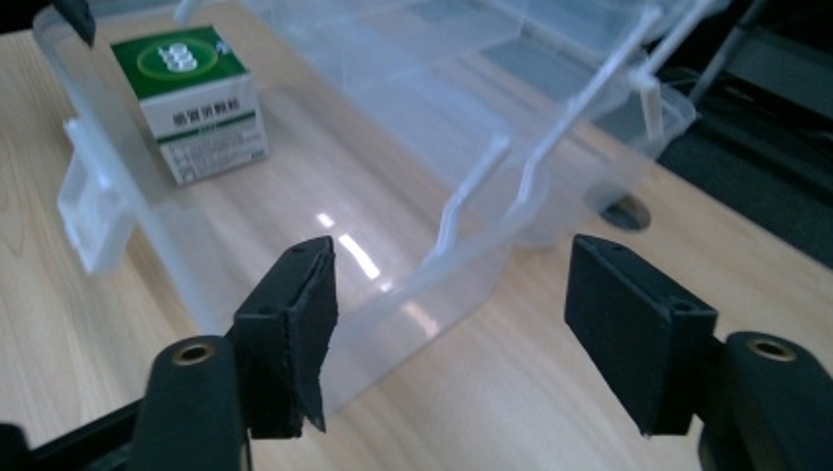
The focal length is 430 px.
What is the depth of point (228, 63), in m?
0.310
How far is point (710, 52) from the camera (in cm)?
173.2
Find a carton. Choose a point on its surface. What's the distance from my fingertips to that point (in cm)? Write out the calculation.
Where the fingertips would meet: pixel (449, 260), depth ≈ 11.2 cm
Carton: pixel (191, 93), depth ≈ 28.7 cm
Ahead = object depth - fingertip depth = 28.7 - 11.2 = 17.5 cm
Right of the fingertips ≈ -16.0 cm
Down from the fingertips ≈ -10.3 cm
Straight-line distance = √(ahead² + right² + down²) = √(17.5² + (-16.0)² + (-10.3)²) = 25.9 cm
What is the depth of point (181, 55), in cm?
31.1
